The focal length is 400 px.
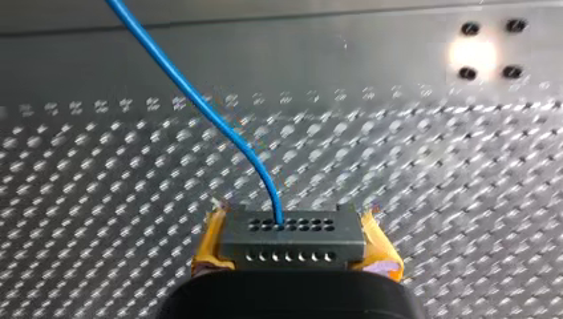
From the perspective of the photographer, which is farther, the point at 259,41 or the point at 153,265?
the point at 153,265

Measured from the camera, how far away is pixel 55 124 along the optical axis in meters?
0.309

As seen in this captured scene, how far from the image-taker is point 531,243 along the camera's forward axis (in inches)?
12.38

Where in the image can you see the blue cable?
(199, 100)

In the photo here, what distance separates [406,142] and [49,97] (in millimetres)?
269

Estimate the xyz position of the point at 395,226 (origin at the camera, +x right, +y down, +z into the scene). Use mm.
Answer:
(89, 44, 318)

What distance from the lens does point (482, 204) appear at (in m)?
0.307

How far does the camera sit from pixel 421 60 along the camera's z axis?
277mm

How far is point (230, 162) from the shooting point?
309 mm

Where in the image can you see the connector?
[292, 241]

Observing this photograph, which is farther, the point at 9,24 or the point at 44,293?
the point at 44,293

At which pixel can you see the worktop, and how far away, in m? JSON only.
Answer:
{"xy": [430, 173], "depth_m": 0.302}

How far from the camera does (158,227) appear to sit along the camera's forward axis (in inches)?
13.03

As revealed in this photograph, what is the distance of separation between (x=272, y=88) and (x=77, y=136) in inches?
6.15

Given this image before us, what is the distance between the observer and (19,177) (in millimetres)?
325

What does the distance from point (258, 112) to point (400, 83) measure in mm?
104

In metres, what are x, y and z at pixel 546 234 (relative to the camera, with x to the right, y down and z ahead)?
(0.204, 0.049, 0.311)

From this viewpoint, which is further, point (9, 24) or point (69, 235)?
point (69, 235)

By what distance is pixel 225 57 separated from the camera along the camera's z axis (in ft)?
0.934

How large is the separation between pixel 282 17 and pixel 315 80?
48 millimetres
